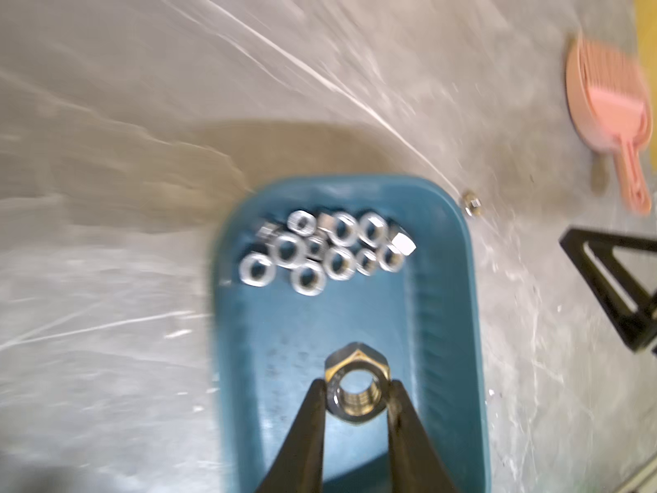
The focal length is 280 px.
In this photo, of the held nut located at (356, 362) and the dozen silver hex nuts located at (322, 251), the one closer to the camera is the held nut.
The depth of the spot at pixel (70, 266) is 7 inches.
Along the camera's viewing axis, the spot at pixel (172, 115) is 8 inches out.
